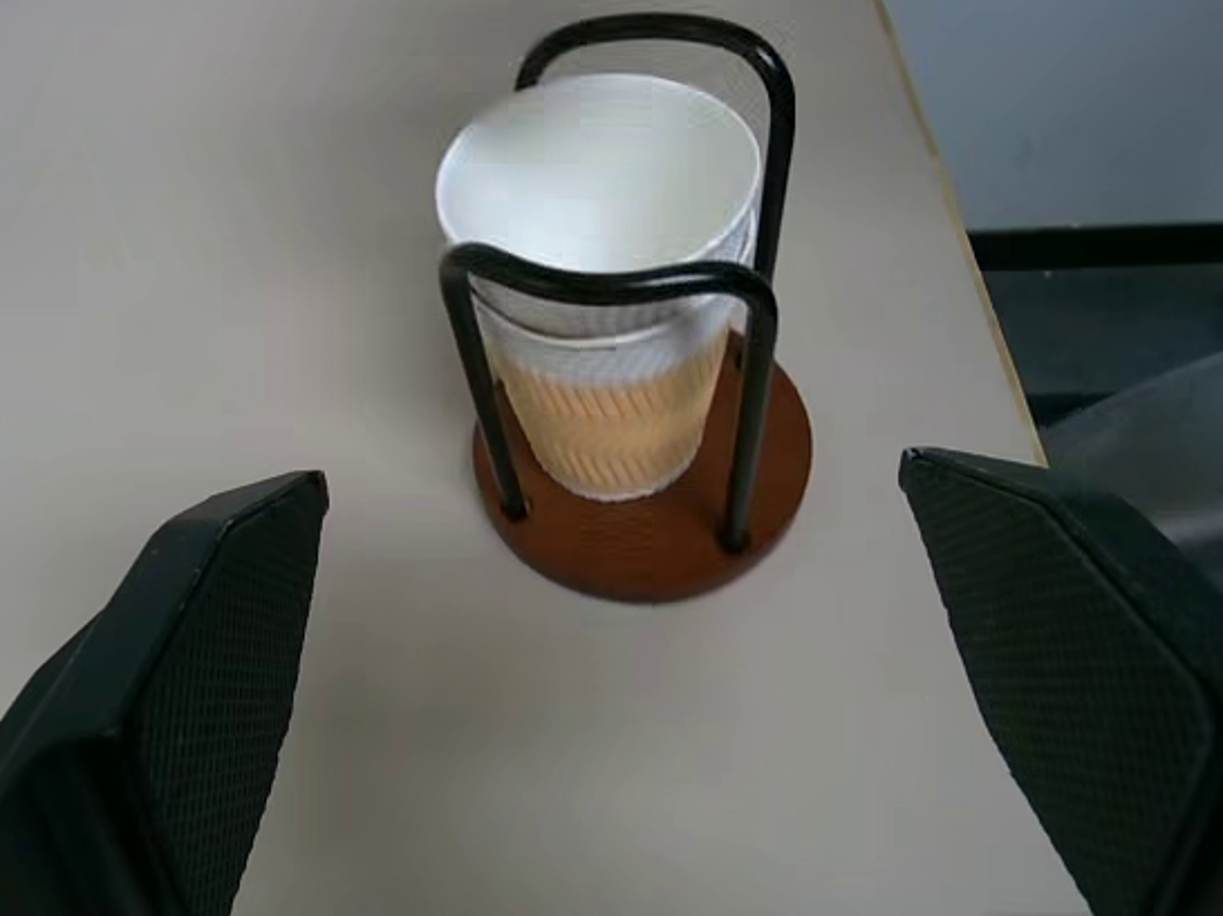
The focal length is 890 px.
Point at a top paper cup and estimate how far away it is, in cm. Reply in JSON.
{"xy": [605, 171], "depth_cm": 21.3}
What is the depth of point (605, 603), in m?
0.250
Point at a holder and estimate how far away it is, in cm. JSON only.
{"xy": [670, 563], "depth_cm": 24.7}
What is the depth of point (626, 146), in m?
0.211
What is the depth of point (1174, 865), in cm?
6.2
